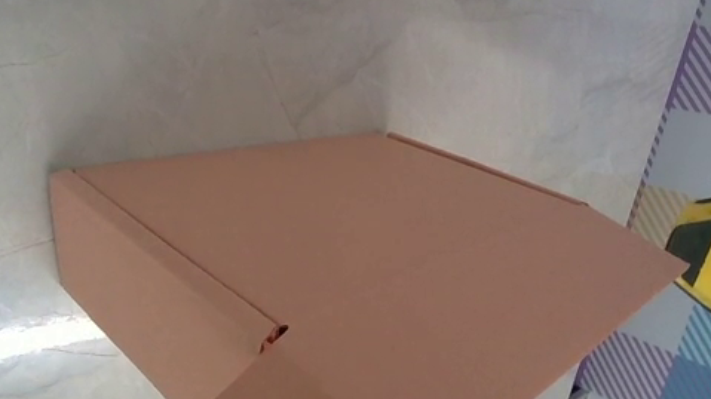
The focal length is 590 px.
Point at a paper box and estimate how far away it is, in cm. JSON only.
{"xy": [351, 303], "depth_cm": 13.2}
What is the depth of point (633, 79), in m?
0.493
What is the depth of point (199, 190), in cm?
17.7
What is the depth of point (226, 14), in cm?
19.8
